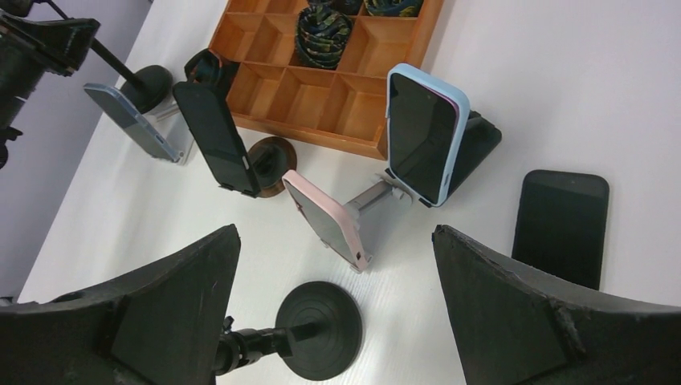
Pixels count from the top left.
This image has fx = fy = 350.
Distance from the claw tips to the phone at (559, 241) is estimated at 291mm.
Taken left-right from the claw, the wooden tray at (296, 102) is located 61mm left.
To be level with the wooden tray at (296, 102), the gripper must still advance 352mm.
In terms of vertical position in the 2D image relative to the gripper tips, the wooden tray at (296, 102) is further up.
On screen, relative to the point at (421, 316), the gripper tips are higher.
